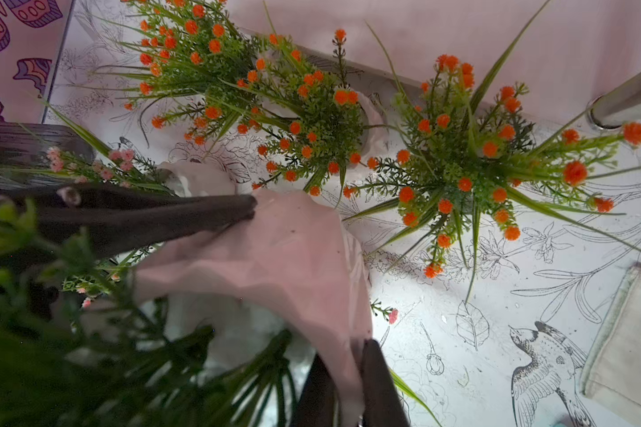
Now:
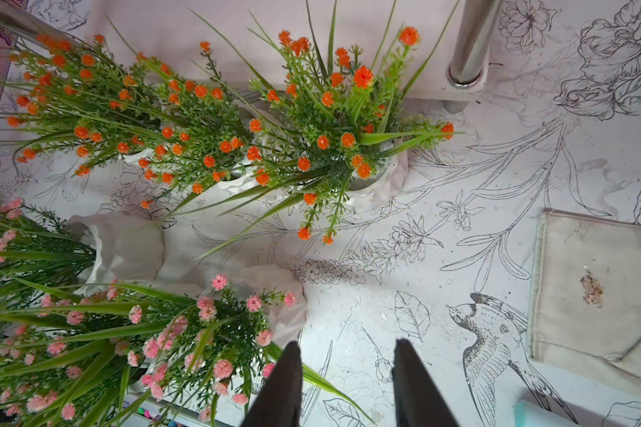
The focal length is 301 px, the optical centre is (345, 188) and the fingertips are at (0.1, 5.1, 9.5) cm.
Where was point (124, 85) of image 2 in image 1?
[254, 67]
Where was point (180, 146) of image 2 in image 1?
[310, 149]
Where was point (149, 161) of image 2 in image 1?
[269, 150]
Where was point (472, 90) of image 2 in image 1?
[609, 133]
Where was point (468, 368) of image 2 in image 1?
[516, 383]
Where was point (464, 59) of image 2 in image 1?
[618, 108]
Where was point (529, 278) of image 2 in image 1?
[599, 323]
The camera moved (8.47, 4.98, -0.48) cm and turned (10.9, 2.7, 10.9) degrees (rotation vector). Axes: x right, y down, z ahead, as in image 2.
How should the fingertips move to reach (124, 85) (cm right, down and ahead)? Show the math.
Match in image 1: (254, 67)
Lens distortion: small
Corrected for the turn = (254, 67) rotated by (-10.9, -2.7, -10.9) degrees = (228, 147)
Disparity in x = 228 - 124 = 104 px
Pixels from centre = 228 - 345 = -117 px
Depth = (focal length * move right - pixels from centre * move ahead) / disparity = (301 * 8.47 - (-117) * (-0.48)) / 104 = (2549.47 - 56.16) / 104 = 2493.31 / 104 = 24.0 cm
Right of the camera ≈ -17.7 cm
Down from the camera ≈ -7.6 cm
From the fingertips = (right, down, depth) - fingertips = (-17.7, -7.6, 24.0) - (0.1, 5.1, 9.5) = (-17.8, -12.7, 14.5) cm
If I closed now, would that point be between the fingertips? no
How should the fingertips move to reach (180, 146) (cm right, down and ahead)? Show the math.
Match in image 1: (310, 149)
Lens distortion: small
Corrected for the turn = (310, 149) rotated by (-10.9, -2.7, -10.9) degrees = (294, 215)
Disparity in x = 294 - 180 = 114 px
Pixels from centre = 294 - 345 = -51 px
Depth = (focal length * move right - pixels from centre * move ahead) / disparity = (301 * 8.47 - (-51) * (-0.48)) / 114 = (2549.47 - 24.48) / 114 = 2524.99 / 114 = 22.1 cm
Right of the camera ≈ -12.1 cm
Down from the camera ≈ -2.9 cm
From the fingertips = (right, down, depth) - fingertips = (-12.1, -2.9, 22.1) - (0.1, 5.1, 9.5) = (-12.2, -8.0, 12.6) cm
If I closed now, would that point be between the fingertips? no
